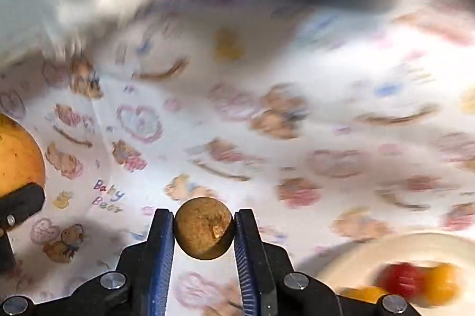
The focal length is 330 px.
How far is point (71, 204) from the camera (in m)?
0.253
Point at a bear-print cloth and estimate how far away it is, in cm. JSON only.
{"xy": [243, 96], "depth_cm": 17.6}
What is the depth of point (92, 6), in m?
0.070
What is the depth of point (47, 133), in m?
0.273
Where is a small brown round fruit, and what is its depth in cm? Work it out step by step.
Pixel: (202, 220)
Endpoints: (204, 197), (204, 259)
Size in pixels = 259 − 197 = 62 px
True size ≈ 2.3 cm
Distance from the camera = focal length × true size / size in pixels = 330 × 2.3 / 62 = 12.2 cm
